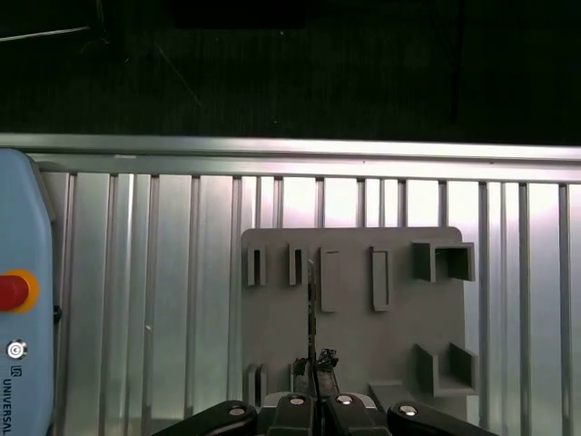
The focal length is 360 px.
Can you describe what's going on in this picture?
A grey board with raised slots and brackets sits on a ribbed metal surface, with black gripper parts reaching in from the bottom edge. Part of a light blue device with a red button shows on the left. The area beyond the metal surface is very dark.

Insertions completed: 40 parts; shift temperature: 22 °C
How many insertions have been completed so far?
So far, 40 parts have been inserted.

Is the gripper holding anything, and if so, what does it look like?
I can't tell for sure; something thin and dark is between the fingers

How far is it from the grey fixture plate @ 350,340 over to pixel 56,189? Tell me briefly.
The real-world distance between the grey fixture plate @ 350,340 and pixel 56,189 is approximately 12.3 in.

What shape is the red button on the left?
Round

